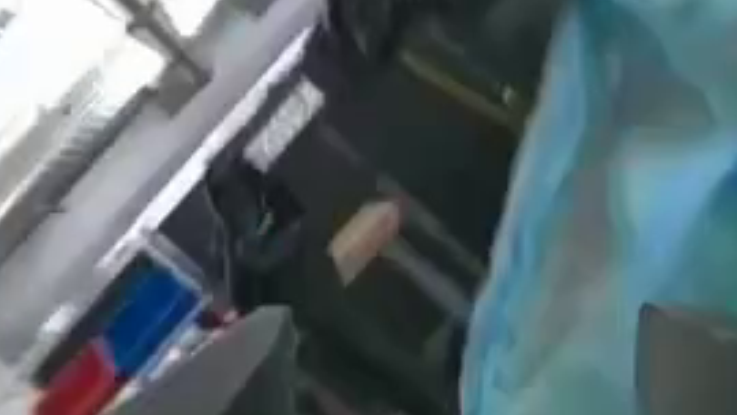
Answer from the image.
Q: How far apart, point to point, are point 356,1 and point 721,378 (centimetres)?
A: 34.8 centimetres
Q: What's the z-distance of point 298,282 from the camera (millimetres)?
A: 693 millimetres
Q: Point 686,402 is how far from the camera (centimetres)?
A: 9.1 centimetres
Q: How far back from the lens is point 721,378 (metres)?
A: 0.084 metres
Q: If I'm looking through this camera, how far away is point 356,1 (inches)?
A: 16.2 inches
